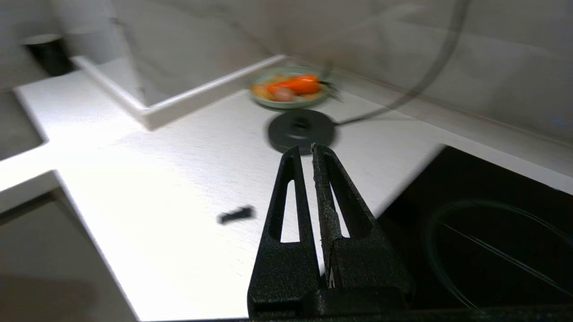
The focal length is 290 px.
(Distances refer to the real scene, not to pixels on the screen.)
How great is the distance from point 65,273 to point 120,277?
0.427 meters

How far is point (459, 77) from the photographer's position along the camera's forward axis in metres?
0.560

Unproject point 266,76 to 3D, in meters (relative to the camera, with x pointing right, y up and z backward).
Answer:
(-0.055, 0.228, -0.761)

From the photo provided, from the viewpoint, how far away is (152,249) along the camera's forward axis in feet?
1.281

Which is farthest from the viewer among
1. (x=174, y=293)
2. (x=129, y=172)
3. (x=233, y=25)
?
(x=233, y=25)

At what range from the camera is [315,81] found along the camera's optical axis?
680 mm

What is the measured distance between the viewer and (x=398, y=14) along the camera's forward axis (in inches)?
22.64

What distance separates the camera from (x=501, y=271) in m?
0.349

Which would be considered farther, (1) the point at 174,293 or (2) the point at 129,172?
(2) the point at 129,172

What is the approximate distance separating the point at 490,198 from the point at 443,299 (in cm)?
20.0

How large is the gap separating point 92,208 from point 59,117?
0.357 m

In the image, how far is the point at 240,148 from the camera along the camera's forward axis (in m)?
0.554

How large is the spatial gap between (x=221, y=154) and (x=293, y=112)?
0.184 metres

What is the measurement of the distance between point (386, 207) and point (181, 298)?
0.304 m

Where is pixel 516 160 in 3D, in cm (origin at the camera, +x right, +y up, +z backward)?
(39.8, 0.5, -49.5)

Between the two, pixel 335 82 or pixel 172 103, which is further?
pixel 335 82

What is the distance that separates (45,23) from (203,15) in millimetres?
642

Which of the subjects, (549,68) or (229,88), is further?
(229,88)

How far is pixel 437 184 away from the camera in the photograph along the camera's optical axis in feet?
1.514

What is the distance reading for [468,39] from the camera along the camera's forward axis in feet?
1.690

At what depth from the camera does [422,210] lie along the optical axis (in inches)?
16.60

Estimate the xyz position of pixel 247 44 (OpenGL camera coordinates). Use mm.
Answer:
(-99, 296, -715)

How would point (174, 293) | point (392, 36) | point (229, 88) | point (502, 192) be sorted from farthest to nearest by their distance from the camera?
point (229, 88) > point (392, 36) > point (502, 192) > point (174, 293)
